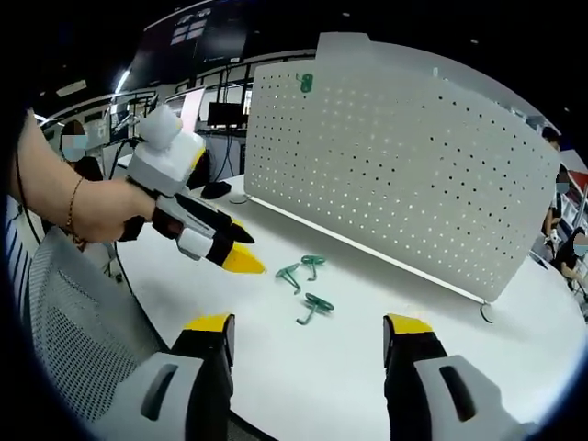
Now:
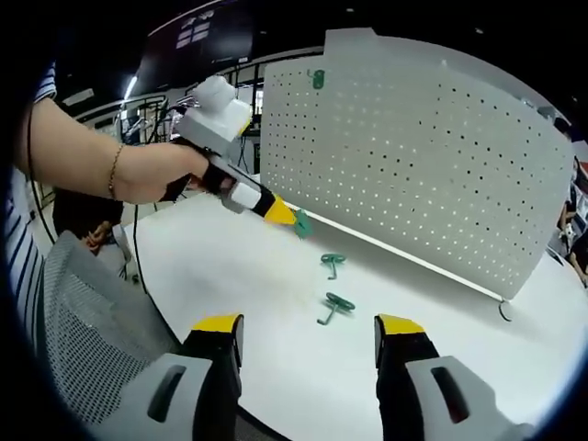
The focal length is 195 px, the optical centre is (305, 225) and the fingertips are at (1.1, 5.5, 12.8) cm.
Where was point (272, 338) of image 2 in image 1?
[253, 337]
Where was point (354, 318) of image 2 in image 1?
[333, 318]
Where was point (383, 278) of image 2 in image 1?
[361, 280]
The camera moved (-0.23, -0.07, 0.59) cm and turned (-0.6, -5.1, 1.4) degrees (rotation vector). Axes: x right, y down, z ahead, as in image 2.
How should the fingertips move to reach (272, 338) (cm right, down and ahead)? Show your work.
In image 1: (253, 337)
Lens distortion: too large to triangulate
Depth ≈ 20.5 cm
Right of the camera ≈ -4.0 cm
Down from the camera ≈ 13.7 cm
From the fingertips = (right, down, depth) − fingertips = (-4.0, 13.7, 20.5) − (1.1, 5.5, 12.8) = (-5.1, 8.2, 7.7) cm
Between the fingers? no
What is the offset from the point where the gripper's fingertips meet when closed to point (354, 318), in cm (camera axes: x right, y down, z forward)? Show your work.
In image 1: (333, 318)
Lens distortion: small
Without the rotation = (333, 318) rotated by (0.6, 5.1, -1.4) degrees = (353, 316)
Parallax in y = 316 − 318 = -2 px, too small to triangulate
Depth ≈ 23.7 cm
Right of the camera ≈ 6.7 cm
Down from the camera ≈ 12.6 cm
From the fingertips = (right, down, depth) − fingertips = (6.7, 12.6, 23.7) − (1.1, 5.5, 12.8) = (5.6, 7.1, 10.9) cm
Between the fingers? no
